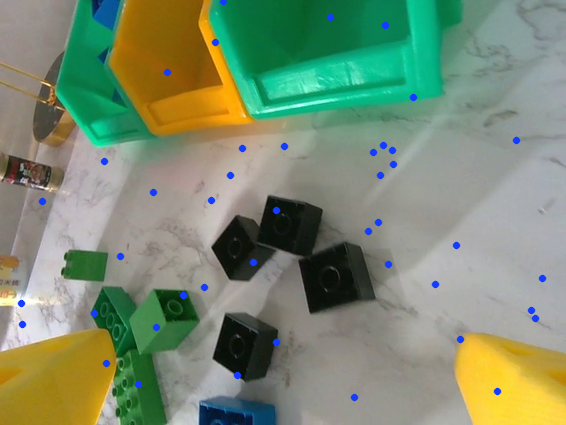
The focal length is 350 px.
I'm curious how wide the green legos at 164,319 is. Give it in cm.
About 5.2 cm.
